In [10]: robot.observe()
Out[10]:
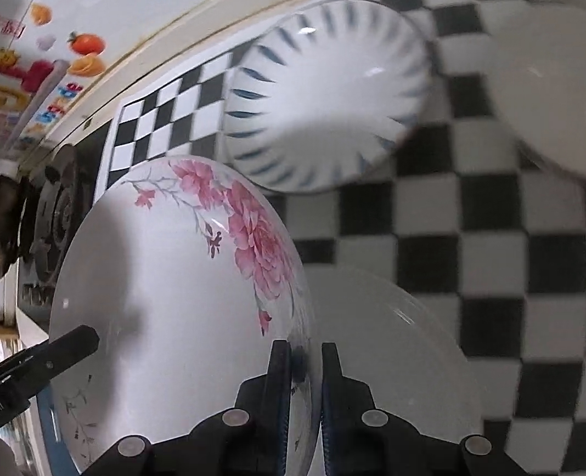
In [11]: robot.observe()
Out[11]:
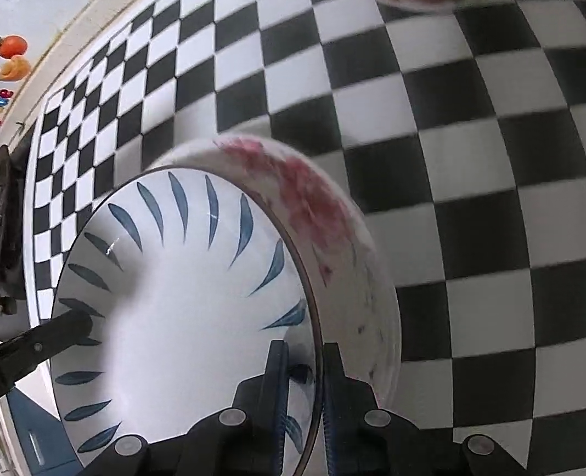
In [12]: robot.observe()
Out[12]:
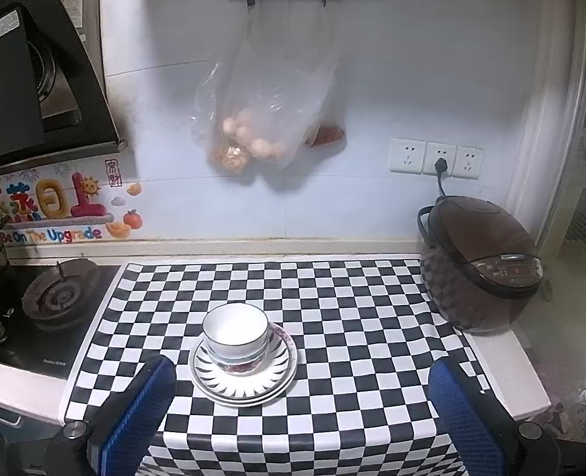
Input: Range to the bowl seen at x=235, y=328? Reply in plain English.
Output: The estimated depth of the bowl seen at x=235, y=328 from the camera is 21 inches.
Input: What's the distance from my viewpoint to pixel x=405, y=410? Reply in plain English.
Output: Pixel x=405, y=410 is at a depth of 20 inches.
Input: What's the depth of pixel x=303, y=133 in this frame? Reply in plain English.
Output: From the lens, pixel x=303, y=133 is about 27 inches away.
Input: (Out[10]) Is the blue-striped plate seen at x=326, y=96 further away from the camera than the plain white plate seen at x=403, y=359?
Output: Yes
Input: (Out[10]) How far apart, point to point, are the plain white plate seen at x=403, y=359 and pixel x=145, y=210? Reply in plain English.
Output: The direct distance between the plain white plate seen at x=403, y=359 and pixel x=145, y=210 works out to 7 inches.
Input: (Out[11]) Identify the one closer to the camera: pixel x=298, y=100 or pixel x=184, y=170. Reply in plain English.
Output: Comparing how far pixel x=298, y=100 and pixel x=184, y=170 are from the camera, the nearer is pixel x=184, y=170.
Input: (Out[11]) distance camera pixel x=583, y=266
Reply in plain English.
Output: The photo places pixel x=583, y=266 at a depth of 5 inches.
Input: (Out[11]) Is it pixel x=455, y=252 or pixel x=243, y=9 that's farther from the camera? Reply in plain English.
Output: Depth comparison of pixel x=455, y=252 and pixel x=243, y=9: the farther is pixel x=243, y=9.
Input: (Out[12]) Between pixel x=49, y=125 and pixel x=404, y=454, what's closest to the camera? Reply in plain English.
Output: Comparing pixel x=49, y=125 and pixel x=404, y=454, the smaller distance from the camera belongs to pixel x=404, y=454.
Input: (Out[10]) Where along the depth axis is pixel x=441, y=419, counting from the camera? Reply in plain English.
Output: Pixel x=441, y=419 has a depth from the camera of 7 inches.
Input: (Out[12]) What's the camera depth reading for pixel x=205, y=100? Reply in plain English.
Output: Along the camera's viewing axis, pixel x=205, y=100 is 25 inches out.
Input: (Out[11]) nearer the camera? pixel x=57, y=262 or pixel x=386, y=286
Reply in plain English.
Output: The nearer to the camera, of pixel x=57, y=262 and pixel x=386, y=286, is pixel x=386, y=286.
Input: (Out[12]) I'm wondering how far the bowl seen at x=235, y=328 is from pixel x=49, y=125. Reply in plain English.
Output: Pixel x=49, y=125 and the bowl seen at x=235, y=328 sit about 27 inches from each other.
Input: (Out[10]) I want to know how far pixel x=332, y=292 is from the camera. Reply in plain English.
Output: Pixel x=332, y=292 has a depth from the camera of 9 inches.
